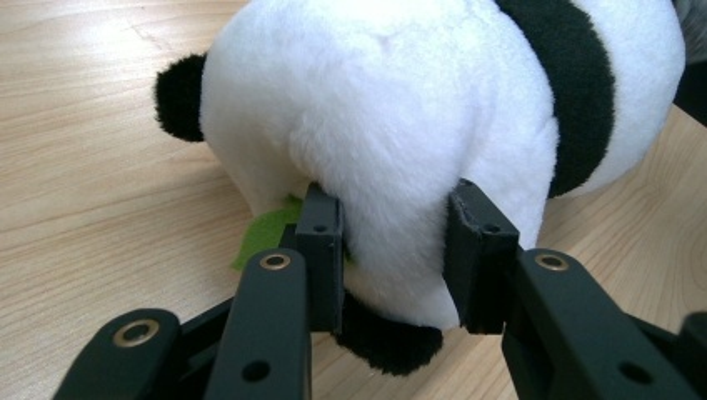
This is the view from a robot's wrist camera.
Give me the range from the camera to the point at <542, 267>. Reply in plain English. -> The camera is 6.9cm from the point at <542, 267>.
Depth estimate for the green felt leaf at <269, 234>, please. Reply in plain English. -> The camera is 11.5cm from the green felt leaf at <269, 234>.
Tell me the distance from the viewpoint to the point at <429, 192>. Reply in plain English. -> 9.7cm.
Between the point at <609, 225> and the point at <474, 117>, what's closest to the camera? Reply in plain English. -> Going with the point at <474, 117>.
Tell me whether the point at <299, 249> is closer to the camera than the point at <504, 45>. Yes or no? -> Yes
